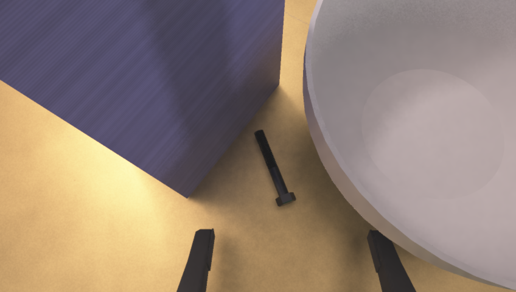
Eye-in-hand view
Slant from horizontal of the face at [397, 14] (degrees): 56°
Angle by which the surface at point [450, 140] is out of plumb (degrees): 90°
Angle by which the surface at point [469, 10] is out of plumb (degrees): 34°
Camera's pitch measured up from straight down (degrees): 18°
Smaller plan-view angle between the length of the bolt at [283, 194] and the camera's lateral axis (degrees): 69°
